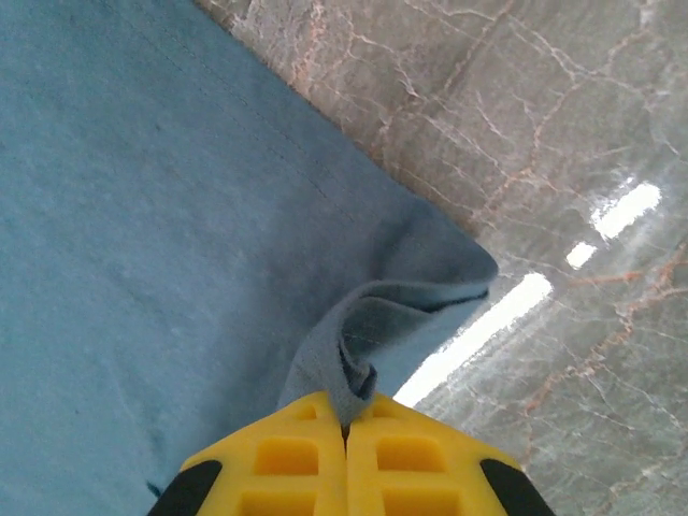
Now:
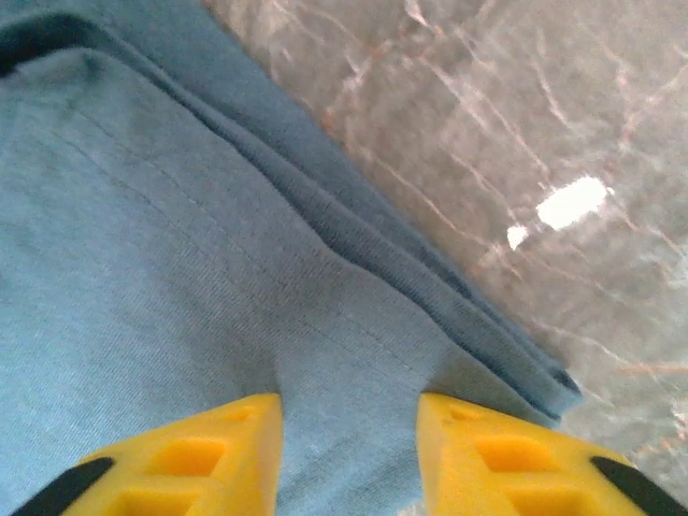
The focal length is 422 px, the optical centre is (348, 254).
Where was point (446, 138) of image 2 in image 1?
[435, 151]
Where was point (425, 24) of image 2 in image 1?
[415, 95]
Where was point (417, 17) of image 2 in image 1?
[411, 92]
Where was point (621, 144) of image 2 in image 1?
[534, 142]
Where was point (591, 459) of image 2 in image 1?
on the gripper
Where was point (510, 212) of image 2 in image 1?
[478, 188]
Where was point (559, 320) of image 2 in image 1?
[524, 253]
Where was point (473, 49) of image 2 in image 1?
[442, 104]
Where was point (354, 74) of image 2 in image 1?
[382, 124]
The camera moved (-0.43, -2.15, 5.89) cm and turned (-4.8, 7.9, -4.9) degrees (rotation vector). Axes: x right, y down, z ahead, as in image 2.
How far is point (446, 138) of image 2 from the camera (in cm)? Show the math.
Match in image 1: (435, 151)
Lens distortion: small
Corrected for the turn = (435, 151) rotated by (4.8, -7.9, 4.9) degrees = (387, 121)
Shift in x = 387 - 446 = -59 px
Pixels from centre = 387 - 348 = 39 px
Depth = (focal length * move right - pixels from centre * move ahead) / shift = (422 * (-0.43) - 39 * 5.89) / (-59) = (-181.46 - 229.71) / (-59) = -411.17 / (-59) = 7.0 cm
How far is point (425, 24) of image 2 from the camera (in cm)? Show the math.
Match in image 1: (415, 95)
Lens distortion: small
Corrected for the turn = (415, 95) rotated by (4.8, -7.9, 4.9) degrees = (373, 60)
Shift in x = 373 - 425 = -52 px
Pixels from centre = 373 - 348 = 25 px
Depth = (focal length * move right - pixels from centre * move ahead) / shift = (422 * (-0.43) - 25 * 5.89) / (-52) = (-181.46 - 147.25) / (-52) = -328.71 / (-52) = 6.3 cm
